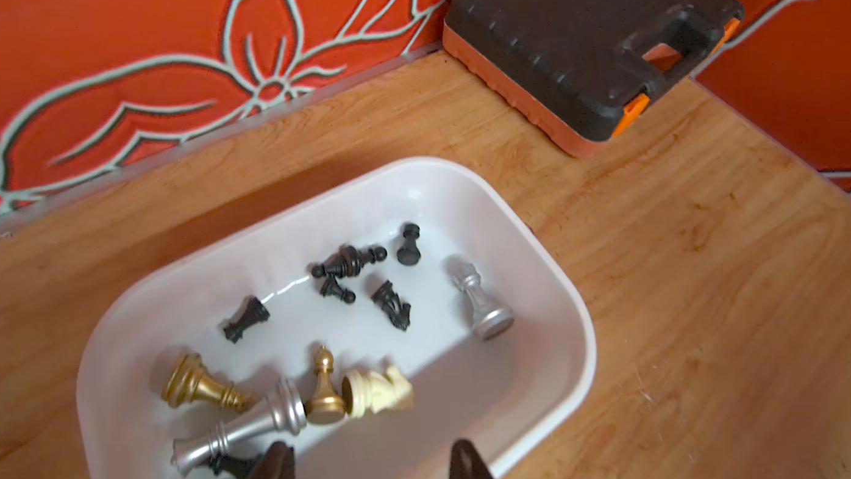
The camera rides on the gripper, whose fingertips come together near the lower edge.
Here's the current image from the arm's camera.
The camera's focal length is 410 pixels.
> Is the fingertip distance to the box seen at x=417, y=168 shorter than 27 cm?
Yes.
